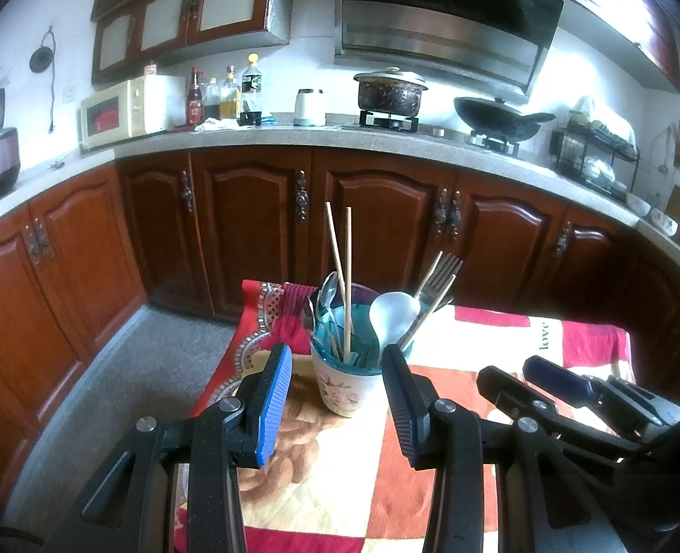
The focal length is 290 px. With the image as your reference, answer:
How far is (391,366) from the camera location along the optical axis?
4.17 inches

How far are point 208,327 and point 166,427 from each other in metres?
1.205

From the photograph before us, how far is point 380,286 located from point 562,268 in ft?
2.177

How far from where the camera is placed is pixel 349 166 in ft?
2.415

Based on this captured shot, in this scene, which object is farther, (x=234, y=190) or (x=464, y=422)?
(x=234, y=190)

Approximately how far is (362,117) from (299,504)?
1.055 metres

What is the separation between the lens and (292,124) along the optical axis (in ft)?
2.773

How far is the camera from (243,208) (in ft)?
2.781

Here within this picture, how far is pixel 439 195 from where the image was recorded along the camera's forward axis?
740 millimetres

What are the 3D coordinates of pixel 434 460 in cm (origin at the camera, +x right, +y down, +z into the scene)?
(2.8, 5.3, 6.7)

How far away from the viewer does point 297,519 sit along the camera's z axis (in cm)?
21.8

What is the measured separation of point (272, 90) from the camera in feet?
3.640

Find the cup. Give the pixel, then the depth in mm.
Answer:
(345, 385), 287 mm

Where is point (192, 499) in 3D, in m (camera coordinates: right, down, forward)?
(-0.035, 0.052, 0.045)

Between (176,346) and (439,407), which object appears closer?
(439,407)

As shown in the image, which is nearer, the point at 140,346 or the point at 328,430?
the point at 328,430

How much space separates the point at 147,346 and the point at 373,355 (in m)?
1.114

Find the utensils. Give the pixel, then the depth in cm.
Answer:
[385, 305], 31.6 cm

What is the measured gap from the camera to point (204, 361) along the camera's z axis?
3.230 ft
